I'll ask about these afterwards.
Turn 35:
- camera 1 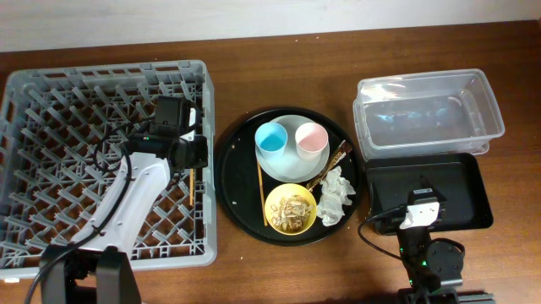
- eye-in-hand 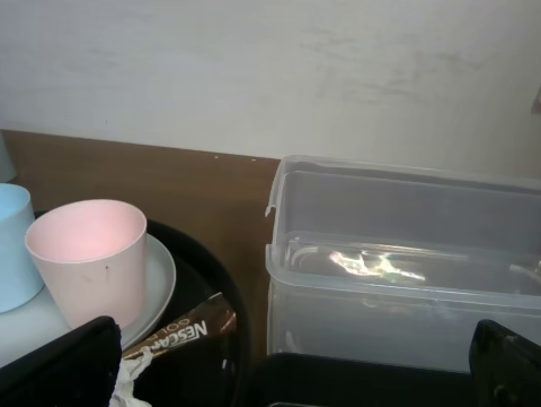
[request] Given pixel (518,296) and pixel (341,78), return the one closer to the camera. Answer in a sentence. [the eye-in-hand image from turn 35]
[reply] Pixel (518,296) is nearer.
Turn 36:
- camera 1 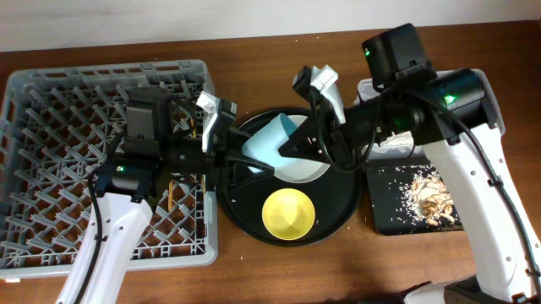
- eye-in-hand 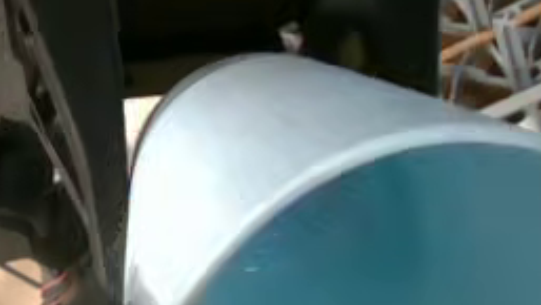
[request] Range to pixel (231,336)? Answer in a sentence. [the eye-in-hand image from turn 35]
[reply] I'd estimate 29.4 centimetres.
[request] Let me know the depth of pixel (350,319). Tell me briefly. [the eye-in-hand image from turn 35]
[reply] Roughly 25.0 centimetres.
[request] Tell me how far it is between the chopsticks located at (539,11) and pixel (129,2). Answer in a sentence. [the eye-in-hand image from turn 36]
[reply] It's about 40.9 centimetres.
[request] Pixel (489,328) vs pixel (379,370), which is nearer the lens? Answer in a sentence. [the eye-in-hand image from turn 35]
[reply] Pixel (489,328) is nearer.
